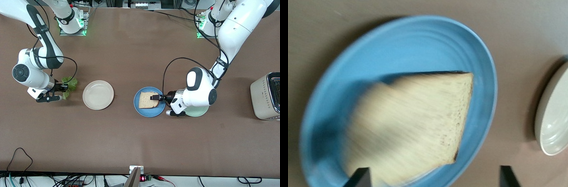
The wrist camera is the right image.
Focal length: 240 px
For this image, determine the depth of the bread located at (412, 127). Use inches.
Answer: 8.5 inches
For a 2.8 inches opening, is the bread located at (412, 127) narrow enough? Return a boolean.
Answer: False
